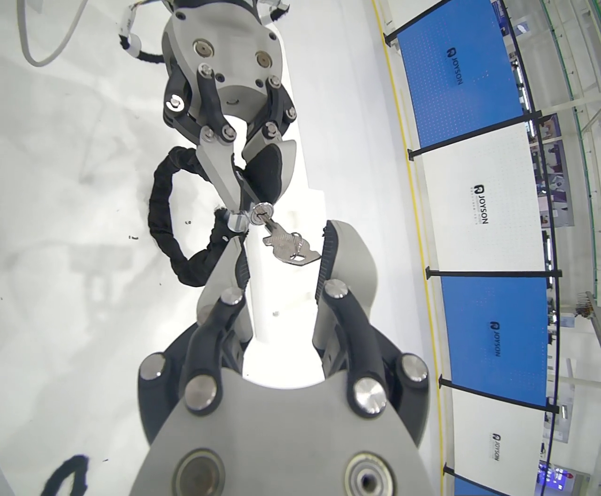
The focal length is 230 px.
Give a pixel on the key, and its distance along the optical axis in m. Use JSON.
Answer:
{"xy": [286, 244], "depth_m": 0.123}

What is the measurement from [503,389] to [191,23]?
12.062 ft

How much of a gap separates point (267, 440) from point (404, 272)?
250.8cm

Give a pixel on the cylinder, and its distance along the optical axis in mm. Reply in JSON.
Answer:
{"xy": [258, 215], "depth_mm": 147}

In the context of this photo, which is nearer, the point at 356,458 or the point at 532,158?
the point at 356,458

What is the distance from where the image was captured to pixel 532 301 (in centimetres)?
199.7

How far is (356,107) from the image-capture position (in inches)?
73.51

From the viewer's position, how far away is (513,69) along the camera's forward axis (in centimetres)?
186.7

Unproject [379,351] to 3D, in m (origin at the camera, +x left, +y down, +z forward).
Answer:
(-0.027, 0.035, 0.068)

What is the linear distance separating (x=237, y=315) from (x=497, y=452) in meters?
4.18

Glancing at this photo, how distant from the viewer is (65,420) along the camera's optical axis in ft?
0.82

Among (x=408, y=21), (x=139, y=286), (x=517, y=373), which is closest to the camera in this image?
(x=139, y=286)

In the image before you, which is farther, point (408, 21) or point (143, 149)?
point (408, 21)

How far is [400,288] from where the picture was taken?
2.17 metres

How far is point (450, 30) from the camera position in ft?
7.20

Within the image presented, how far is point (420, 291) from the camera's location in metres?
2.50

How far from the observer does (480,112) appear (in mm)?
2132

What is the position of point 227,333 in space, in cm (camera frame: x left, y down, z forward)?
(2.3, 3.2, 7.7)

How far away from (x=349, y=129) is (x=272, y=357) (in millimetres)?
1793
